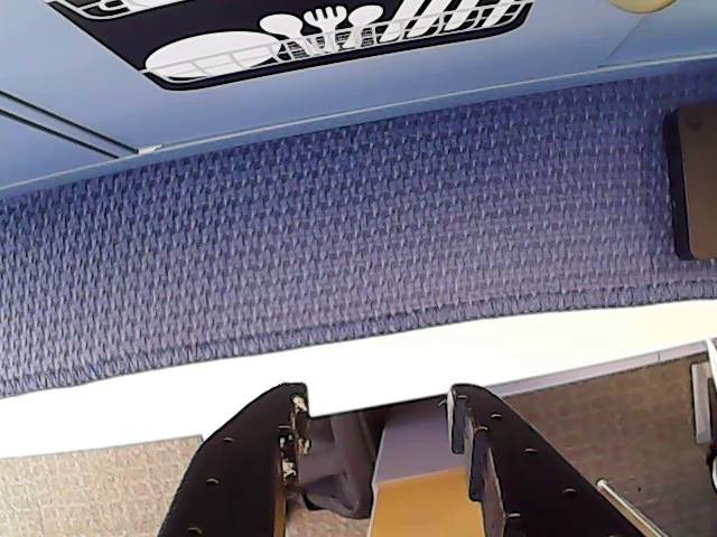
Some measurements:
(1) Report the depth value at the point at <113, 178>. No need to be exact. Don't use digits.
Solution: three hundred fifty-seven millimetres
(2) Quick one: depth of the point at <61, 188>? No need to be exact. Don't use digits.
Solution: three hundred fifty-nine millimetres
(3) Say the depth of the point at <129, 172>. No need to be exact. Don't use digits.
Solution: three hundred fifty-seven millimetres
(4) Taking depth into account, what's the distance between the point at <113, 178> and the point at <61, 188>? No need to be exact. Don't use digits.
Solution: twenty-eight millimetres
